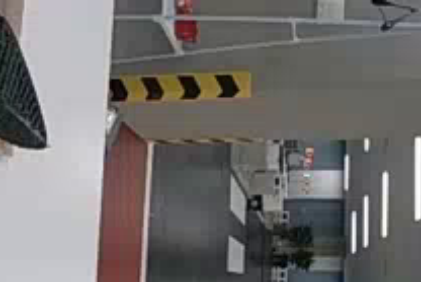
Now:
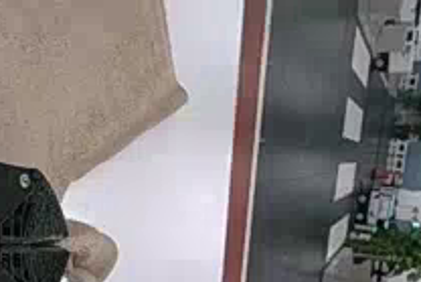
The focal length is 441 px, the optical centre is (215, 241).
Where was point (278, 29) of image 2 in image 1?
[159, 183]
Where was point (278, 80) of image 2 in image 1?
[161, 227]
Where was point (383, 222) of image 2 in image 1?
out of view
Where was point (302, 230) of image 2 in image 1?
out of view
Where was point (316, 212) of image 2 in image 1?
out of view
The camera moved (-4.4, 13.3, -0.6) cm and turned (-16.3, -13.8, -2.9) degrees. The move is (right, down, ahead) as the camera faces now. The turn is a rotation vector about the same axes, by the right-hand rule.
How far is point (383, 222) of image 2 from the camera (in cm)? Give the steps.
In image 1: out of view, so can't triangulate
Depth by eye ≈ 918.1 cm
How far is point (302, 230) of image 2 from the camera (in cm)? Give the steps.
In image 1: out of view, so can't triangulate
Depth by eye ≈ 487.3 cm
